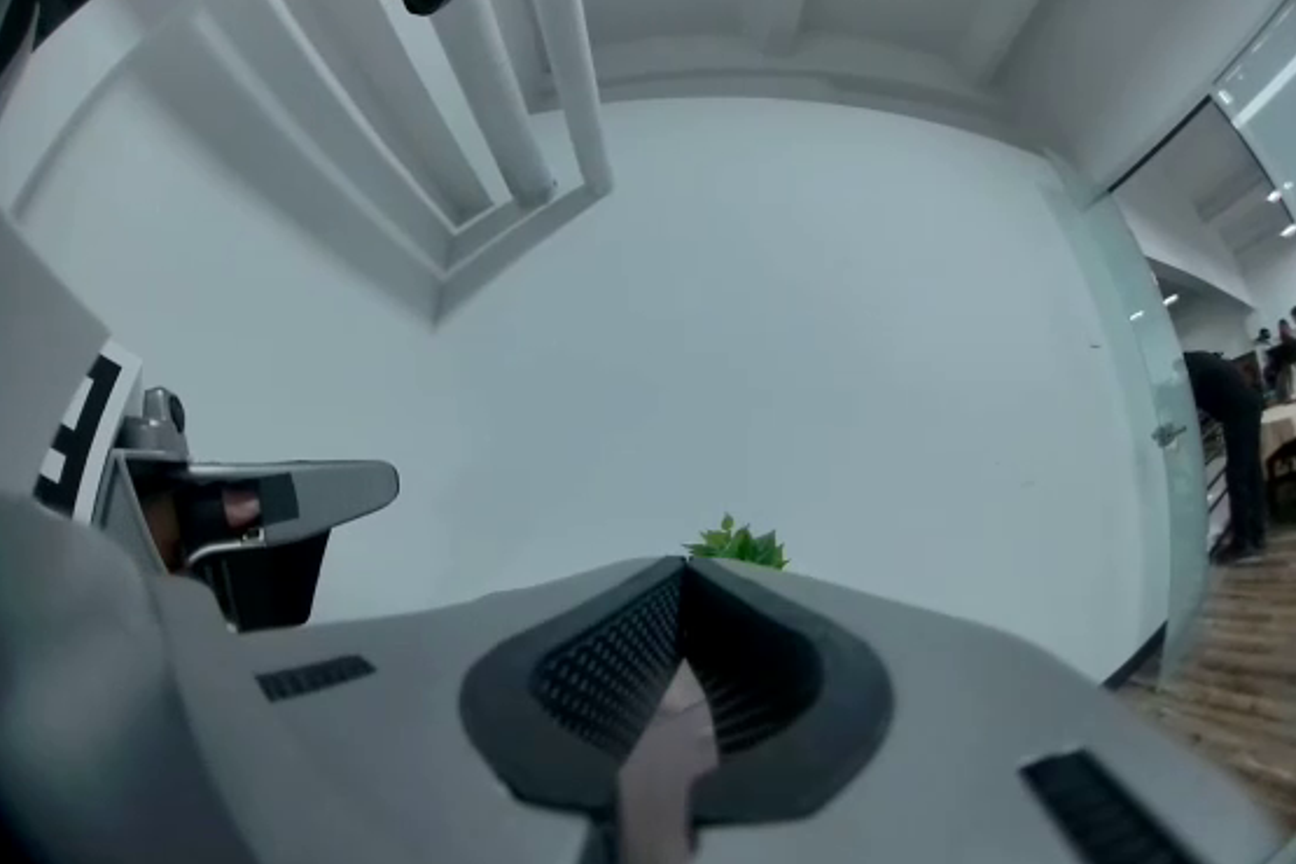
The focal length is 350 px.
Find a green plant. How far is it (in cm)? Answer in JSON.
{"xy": [739, 542], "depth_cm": 63.7}
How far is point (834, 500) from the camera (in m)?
0.72
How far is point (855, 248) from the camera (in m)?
0.89
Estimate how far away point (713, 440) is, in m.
0.76
